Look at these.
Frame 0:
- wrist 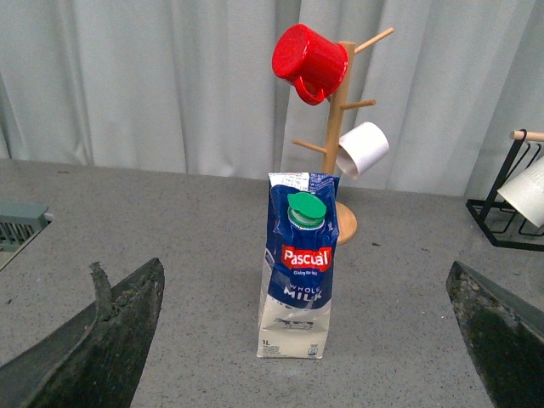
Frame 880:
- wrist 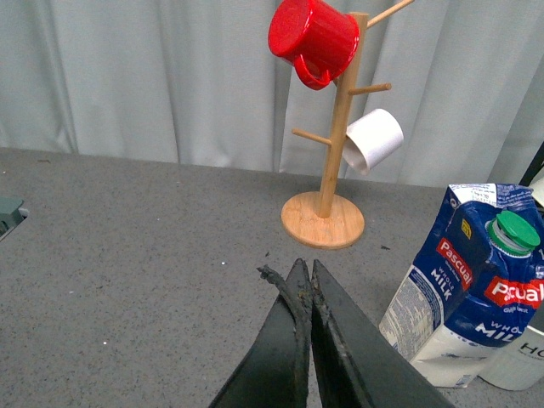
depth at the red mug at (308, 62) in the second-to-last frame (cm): 39.4
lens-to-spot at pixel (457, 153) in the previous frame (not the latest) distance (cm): 66.2
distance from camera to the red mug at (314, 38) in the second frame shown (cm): 33.1
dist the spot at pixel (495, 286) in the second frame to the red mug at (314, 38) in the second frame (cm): 26.7
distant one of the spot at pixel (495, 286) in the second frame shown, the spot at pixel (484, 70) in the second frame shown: spot at pixel (484, 70) in the second frame shown
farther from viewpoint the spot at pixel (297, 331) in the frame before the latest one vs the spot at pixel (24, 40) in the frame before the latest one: spot at pixel (24, 40) in the frame before the latest one
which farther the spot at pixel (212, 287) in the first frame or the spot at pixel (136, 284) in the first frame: spot at pixel (212, 287) in the first frame
